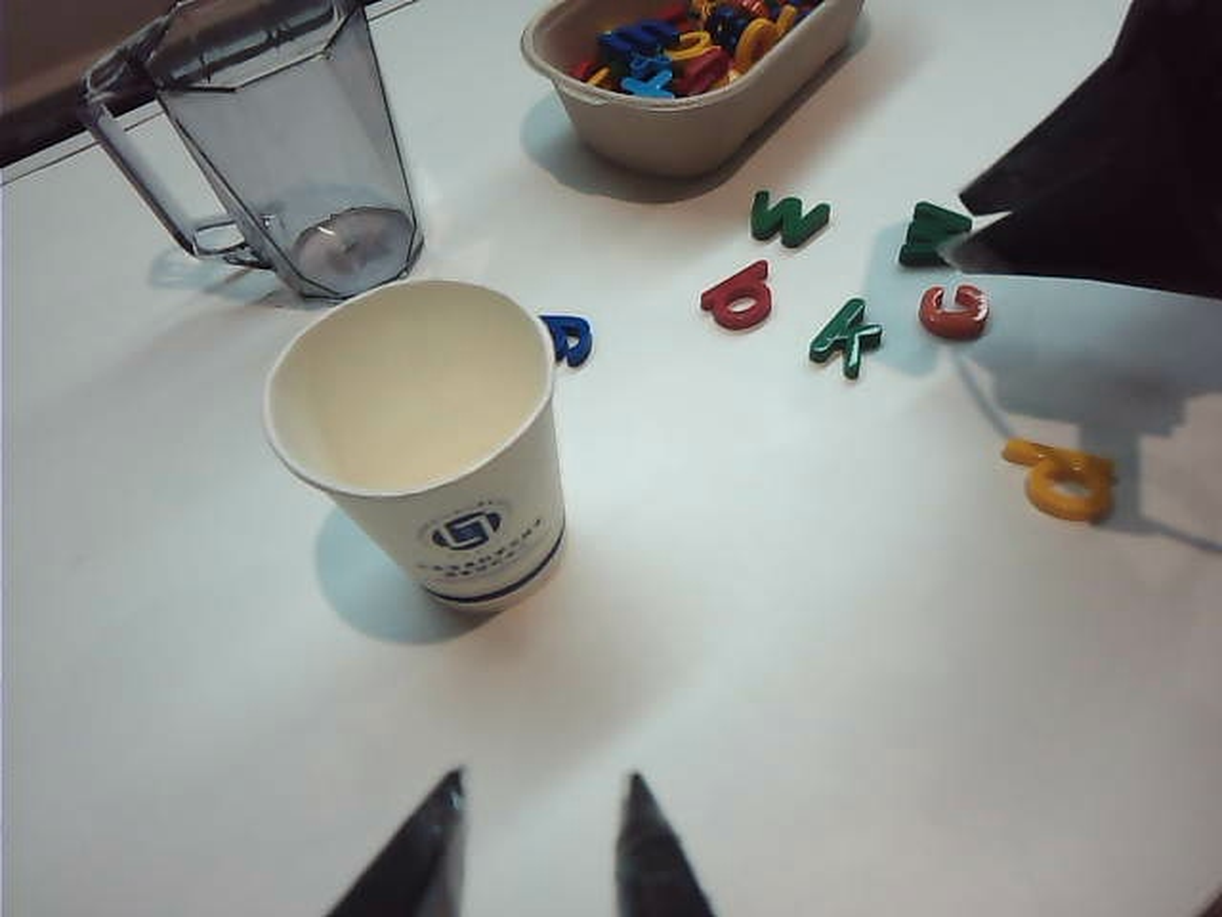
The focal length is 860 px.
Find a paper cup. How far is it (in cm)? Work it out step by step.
Position in the image: (409, 402)
Opposite edges: (324, 315), (561, 526)
Span in the image = √((561 − 324)² + (526 − 315)²) = 317 px
True span ≈ 9.0 cm
Distance from the camera = focal length × true span ÷ span in the image = 860 × 9.0 ÷ 317 = 24.4 cm
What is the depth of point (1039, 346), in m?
0.311
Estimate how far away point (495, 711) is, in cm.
25.6
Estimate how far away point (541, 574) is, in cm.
27.6
